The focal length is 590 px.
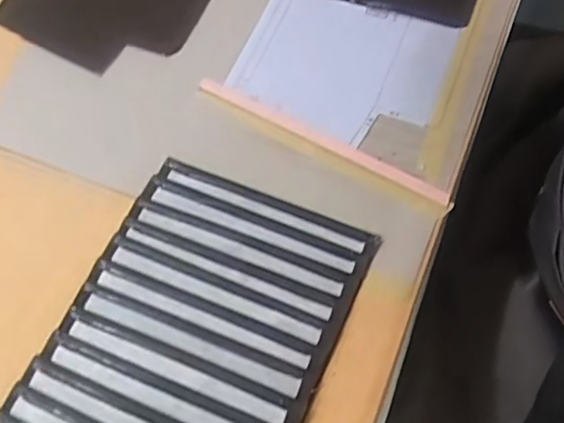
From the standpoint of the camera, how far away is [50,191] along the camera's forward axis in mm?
455

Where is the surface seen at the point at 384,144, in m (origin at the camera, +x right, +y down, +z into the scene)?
(0.077, -0.050, 0.437)

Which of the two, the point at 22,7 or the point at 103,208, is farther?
the point at 22,7

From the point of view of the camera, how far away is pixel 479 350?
497mm

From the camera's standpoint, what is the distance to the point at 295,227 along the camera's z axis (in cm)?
42.0

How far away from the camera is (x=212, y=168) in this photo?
44.6cm

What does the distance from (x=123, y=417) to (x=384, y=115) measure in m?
0.278

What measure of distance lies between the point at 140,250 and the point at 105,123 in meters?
0.111

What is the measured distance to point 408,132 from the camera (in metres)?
0.439

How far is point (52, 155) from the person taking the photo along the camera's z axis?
46.5 cm

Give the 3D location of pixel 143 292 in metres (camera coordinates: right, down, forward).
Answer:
(-0.094, 0.055, 0.406)

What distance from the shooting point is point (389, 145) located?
0.436 m

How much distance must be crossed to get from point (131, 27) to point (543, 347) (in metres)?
0.647

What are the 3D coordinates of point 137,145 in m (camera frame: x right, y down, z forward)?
(-0.109, -0.050, 0.450)

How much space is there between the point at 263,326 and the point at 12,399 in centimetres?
16.4

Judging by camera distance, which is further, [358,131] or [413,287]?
[358,131]

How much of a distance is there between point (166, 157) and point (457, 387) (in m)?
0.306

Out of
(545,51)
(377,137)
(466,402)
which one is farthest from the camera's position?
(545,51)

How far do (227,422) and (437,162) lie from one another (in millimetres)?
230

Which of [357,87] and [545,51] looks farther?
[545,51]

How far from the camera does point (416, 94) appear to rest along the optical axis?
0.450 m

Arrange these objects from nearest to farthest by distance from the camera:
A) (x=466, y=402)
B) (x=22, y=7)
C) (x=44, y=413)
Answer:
(x=44, y=413) → (x=466, y=402) → (x=22, y=7)

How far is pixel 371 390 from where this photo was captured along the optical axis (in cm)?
37.3
